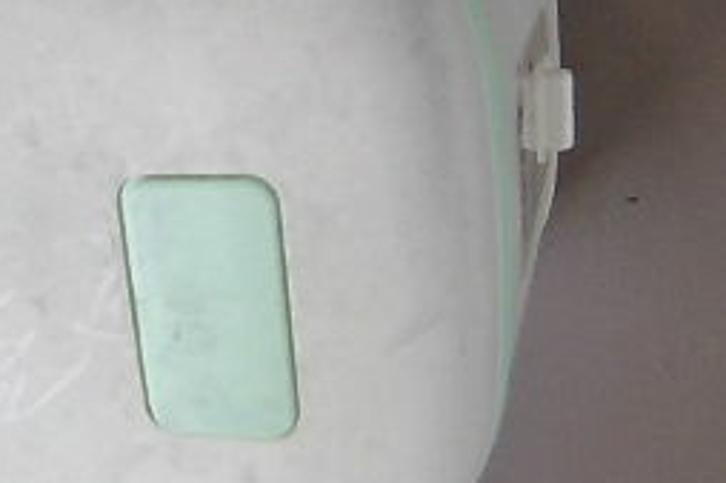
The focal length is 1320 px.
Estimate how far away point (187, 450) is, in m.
0.22
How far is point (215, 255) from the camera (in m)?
0.20
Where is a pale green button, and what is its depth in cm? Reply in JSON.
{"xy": [207, 252], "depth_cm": 20.5}
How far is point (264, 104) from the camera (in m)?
0.20
